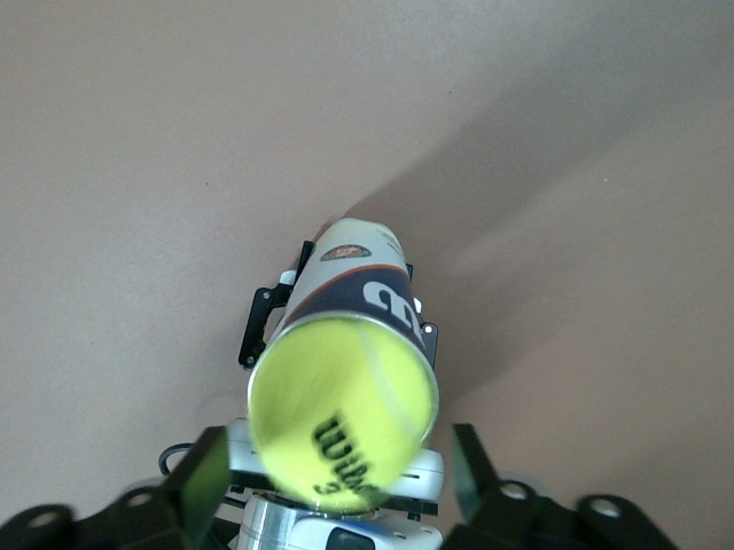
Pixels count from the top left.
Under 200 millimeters from the camera, the point at [604, 526]?
[A] No
[B] Yes
[B]
Which lies at the greater depth: the point at [712, 501] or the ball at [344, 413]?
[A] the point at [712, 501]
[B] the ball at [344, 413]
[A]
I need to know which of the point at [634, 274] and the point at [273, 370] is farther from the camera.
[A] the point at [273, 370]
[B] the point at [634, 274]
[B]
Let me know the depth of the point at [379, 343].
[A] 29 millimeters
[B] 63 millimeters
[C] 138 millimeters
[C]
Check if the point at [661, 335] is closer to camera than the point at [381, 421].
[A] Yes
[B] No
[B]
Based on this photo, what's the distance between the point at [661, 335] and the point at [604, 526]?
[A] 364 millimeters
[B] 117 millimeters
[C] 206 millimeters
[A]
